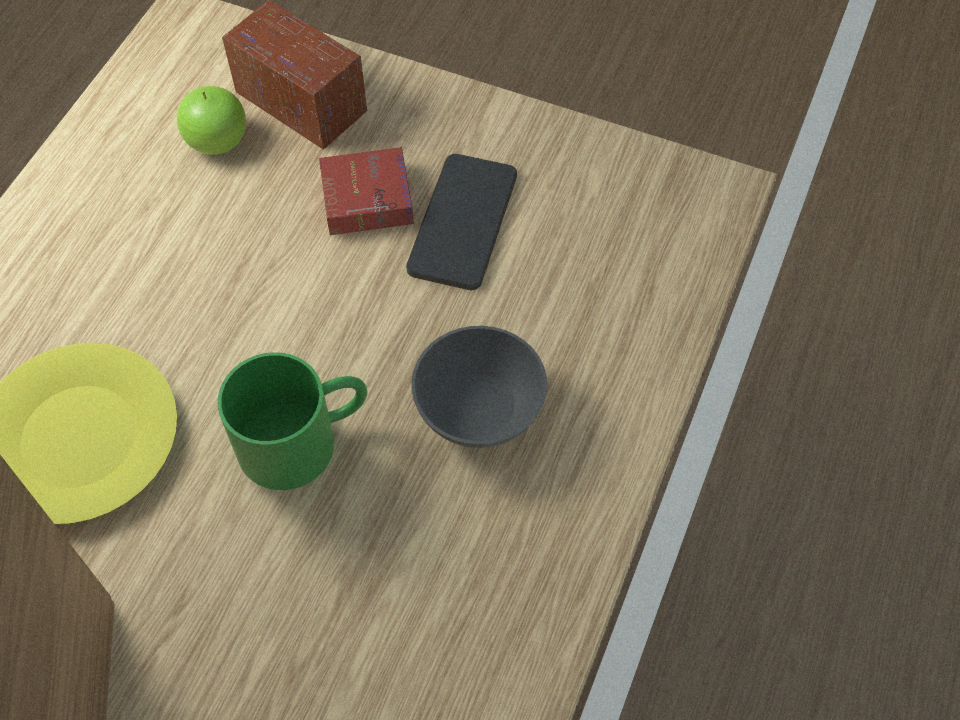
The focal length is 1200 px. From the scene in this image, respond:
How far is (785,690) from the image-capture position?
1782 mm

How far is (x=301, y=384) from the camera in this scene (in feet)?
3.363

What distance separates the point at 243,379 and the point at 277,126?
0.342m

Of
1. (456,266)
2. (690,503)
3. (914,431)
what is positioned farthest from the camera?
(914,431)

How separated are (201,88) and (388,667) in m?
0.593

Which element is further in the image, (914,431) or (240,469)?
(914,431)

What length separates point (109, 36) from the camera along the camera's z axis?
2.464m

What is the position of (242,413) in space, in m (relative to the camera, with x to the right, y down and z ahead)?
(-0.204, 0.046, 1.034)

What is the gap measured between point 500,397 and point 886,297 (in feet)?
4.227

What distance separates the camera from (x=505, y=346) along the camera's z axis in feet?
3.486

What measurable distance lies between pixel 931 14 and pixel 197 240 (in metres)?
1.895

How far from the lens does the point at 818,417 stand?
2.013 meters

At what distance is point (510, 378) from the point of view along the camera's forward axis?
1.069 meters

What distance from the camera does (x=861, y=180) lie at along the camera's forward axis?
7.447ft

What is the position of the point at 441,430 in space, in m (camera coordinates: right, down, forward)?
(-0.032, 0.059, 1.004)

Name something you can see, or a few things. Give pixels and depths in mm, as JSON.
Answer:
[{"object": "plate", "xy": [85, 427], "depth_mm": 1050}]

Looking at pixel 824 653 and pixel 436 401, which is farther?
pixel 824 653

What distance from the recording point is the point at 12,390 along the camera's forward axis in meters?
1.059
